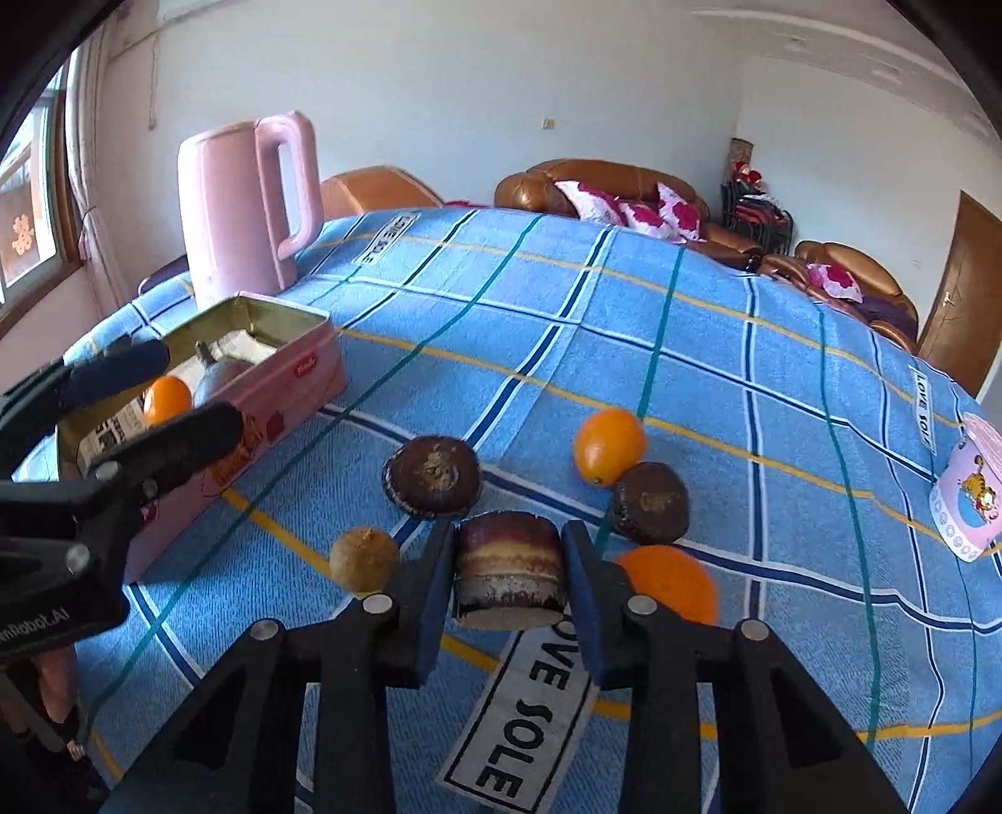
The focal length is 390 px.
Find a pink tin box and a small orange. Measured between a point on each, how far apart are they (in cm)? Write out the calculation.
Pink tin box: at (252, 332), depth ≈ 27.8 cm
Small orange: at (610, 442), depth ≈ 16.9 cm
Offset across the image ≈ 28.6 cm
Depth offset = 27.8 − 16.9 = 10.9 cm
Total distance = √(offset across the image² + depth offset²) = √(28.6² + 10.9²) = 30.6 cm
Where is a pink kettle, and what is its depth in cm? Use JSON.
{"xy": [235, 218], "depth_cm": 28.1}
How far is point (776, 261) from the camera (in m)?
2.362
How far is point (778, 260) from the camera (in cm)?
235.5
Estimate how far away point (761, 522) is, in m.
0.161
